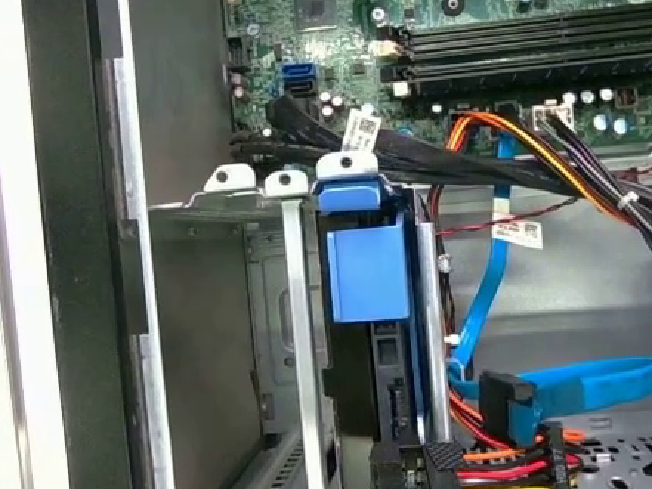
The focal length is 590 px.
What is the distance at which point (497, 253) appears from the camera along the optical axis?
9.68 inches

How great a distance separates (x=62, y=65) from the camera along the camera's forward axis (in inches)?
6.37

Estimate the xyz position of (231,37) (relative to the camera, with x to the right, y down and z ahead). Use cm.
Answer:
(-4.9, -10.8, 30.9)

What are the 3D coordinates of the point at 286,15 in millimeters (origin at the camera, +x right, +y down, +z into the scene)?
(-21, -121, 311)

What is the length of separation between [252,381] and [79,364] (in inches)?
6.41

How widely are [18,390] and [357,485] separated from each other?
0.274 meters

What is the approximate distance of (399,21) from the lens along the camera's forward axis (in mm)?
302

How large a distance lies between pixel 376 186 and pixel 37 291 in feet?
0.898

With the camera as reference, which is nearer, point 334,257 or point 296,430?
point 334,257

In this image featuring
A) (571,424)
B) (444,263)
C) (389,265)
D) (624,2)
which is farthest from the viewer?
(571,424)

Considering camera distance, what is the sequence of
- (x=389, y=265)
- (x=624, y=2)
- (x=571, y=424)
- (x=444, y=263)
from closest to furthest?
(x=389, y=265) < (x=444, y=263) < (x=624, y=2) < (x=571, y=424)

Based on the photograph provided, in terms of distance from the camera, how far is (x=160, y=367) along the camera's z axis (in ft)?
0.548

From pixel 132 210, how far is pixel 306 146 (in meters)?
0.105

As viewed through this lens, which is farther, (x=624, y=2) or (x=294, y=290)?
(x=624, y=2)

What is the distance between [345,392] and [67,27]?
126mm

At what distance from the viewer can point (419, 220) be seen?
17.4 centimetres

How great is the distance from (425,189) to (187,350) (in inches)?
4.64

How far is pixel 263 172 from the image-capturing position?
12.11 inches

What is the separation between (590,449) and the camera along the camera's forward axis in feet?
0.922

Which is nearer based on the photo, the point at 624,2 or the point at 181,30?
the point at 181,30

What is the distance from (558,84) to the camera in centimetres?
28.2

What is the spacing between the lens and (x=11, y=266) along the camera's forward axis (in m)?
0.365

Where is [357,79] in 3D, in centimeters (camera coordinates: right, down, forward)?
(1.7, -8.6, 30.5)
